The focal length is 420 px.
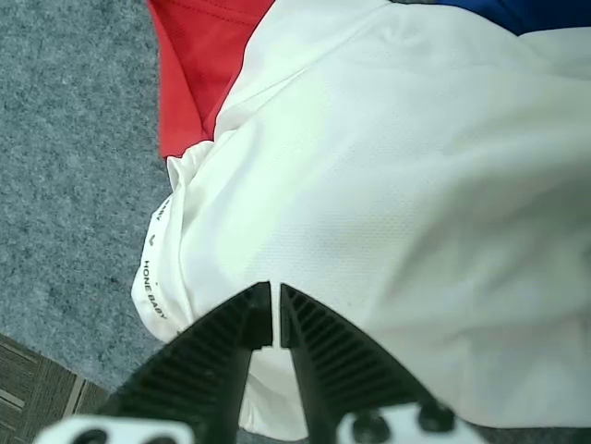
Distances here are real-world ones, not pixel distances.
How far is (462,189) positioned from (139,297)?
13.7 centimetres

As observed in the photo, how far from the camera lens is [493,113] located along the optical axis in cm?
14.7

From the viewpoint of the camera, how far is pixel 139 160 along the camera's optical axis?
0.25 metres

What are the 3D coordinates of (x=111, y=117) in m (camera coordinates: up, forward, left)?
(0.063, 0.250, 0.109)

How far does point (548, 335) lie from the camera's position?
0.17 meters

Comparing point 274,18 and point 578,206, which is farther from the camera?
point 274,18

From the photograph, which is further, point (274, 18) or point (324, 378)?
point (274, 18)

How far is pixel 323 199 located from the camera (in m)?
0.15

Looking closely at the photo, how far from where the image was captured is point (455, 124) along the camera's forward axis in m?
0.15

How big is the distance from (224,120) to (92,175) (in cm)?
10.5

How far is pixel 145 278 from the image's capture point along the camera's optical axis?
7.05 inches

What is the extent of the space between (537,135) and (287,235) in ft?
0.31

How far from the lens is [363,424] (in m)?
0.07

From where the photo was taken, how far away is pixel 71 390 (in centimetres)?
114.2

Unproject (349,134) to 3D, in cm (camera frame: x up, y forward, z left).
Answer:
(3.3, 15.6, -2.1)

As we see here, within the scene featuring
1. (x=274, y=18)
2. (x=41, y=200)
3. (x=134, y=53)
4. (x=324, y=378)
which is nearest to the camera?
(x=324, y=378)

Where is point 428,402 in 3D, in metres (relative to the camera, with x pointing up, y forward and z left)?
(-0.034, 0.080, -0.026)

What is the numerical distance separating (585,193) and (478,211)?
0.04 meters

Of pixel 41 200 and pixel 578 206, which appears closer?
pixel 578 206

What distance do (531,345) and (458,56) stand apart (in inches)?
4.70

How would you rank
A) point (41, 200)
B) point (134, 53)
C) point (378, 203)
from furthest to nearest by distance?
point (41, 200), point (134, 53), point (378, 203)

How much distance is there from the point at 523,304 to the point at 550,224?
0.03m

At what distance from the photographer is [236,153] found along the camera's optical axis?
0.586 ft
